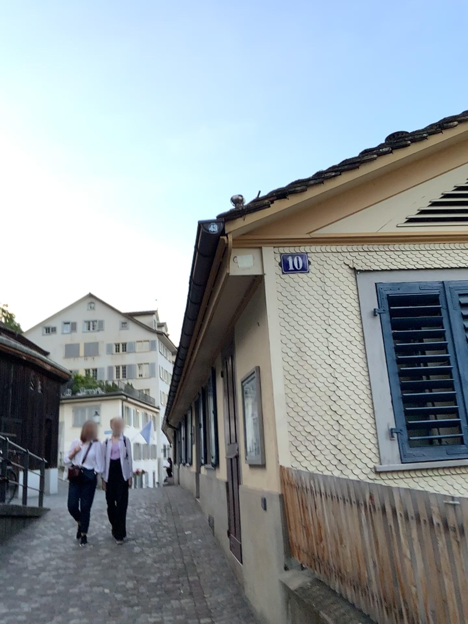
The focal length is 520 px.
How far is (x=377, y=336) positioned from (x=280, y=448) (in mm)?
1058

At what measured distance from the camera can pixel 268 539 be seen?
344cm

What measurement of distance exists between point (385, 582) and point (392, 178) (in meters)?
3.06

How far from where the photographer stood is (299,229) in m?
3.93

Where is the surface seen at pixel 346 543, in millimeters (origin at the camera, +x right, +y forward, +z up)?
(510, 2346, -1074)

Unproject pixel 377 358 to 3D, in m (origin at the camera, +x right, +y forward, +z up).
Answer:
(1.02, 3.67, -0.37)

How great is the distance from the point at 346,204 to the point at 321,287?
720 mm

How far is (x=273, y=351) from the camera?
3605 millimetres

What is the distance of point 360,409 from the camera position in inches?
140

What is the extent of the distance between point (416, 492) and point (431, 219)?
2737 millimetres

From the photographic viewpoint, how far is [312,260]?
3.88 m

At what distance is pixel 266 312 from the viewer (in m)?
3.69

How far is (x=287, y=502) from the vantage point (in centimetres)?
324

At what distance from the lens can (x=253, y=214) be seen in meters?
3.74

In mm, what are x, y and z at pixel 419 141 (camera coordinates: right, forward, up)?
(1419, 3965, 1249)

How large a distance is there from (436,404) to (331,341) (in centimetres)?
88

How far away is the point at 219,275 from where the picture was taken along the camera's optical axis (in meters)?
4.18
